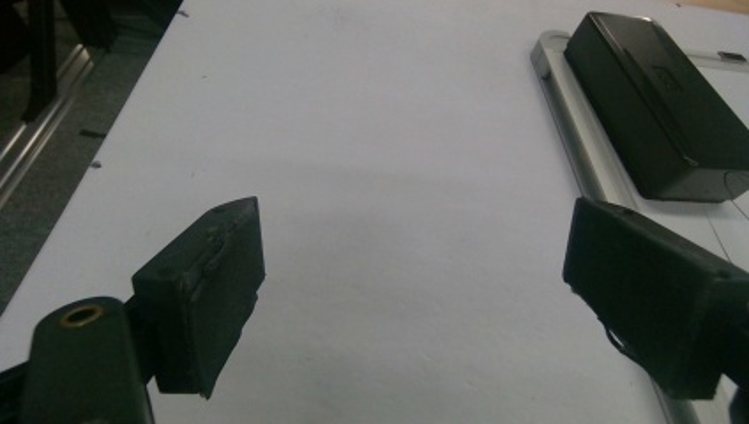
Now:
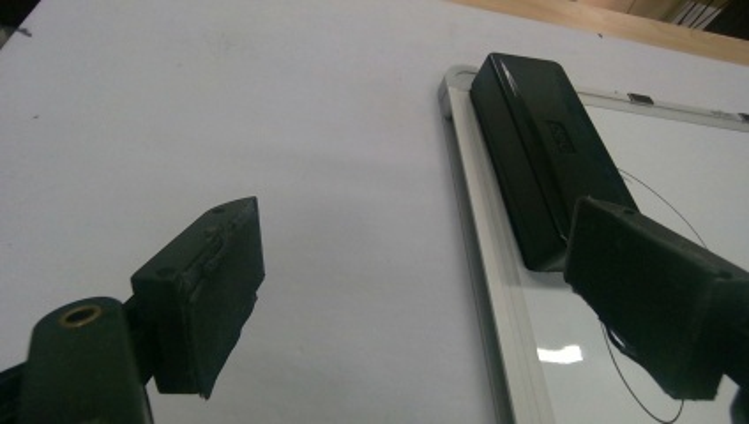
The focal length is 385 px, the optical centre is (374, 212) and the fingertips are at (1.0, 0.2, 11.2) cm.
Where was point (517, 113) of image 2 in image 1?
[622, 57]
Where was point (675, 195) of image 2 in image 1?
out of view
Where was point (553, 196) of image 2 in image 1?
[669, 128]
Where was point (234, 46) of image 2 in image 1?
[348, 21]
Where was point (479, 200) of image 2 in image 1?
[590, 141]
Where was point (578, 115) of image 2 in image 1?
[681, 62]
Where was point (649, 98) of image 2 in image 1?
[740, 55]
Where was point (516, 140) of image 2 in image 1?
[624, 83]
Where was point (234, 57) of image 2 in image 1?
[350, 29]
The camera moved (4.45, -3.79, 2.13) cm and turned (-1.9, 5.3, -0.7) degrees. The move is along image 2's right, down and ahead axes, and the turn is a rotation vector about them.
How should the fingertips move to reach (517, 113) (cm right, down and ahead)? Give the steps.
Match in image 1: (622, 57)
Lens distortion: small
Corrected for the turn = (622, 57) rotated by (1.9, -5.3, 0.7) degrees = (579, 53)
Disparity in x = 579 - 517 = 62 px
Pixels from centre = 579 - 374 = 205 px
Depth = (focal length * move right - pixels from centre * move ahead) / disparity = (385 * 4.45 - 205 * 2.13) / 62 = (1713.25 - 436.65) / 62 = 1276.6 / 62 = 20.6 cm
Right of the camera = (x - centre x) * depth / focal length = (517 - 374) * 20.6 / 385 = 7.7 cm
Down from the camera = (y - centre y) * depth / focal length = (113 - 212) * 20.6 / 385 = -5.3 cm
From the fingertips = (right, down, depth) - fingertips = (7.7, -5.3, 20.6) - (1.0, 0.2, 11.2) = (6.7, -5.5, 9.4) cm
Between the fingers? no
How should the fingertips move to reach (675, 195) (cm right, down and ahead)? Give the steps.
Match in image 1: out of view, so can't triangulate
Depth by eye ≈ 24.1 cm
Right of the camera ≈ 19.1 cm
Down from the camera ≈ -1.1 cm
From the fingertips = (right, down, depth) - fingertips = (19.1, -1.1, 24.1) - (1.0, 0.2, 11.2) = (18.1, -1.3, 12.9) cm
Between the fingers? no
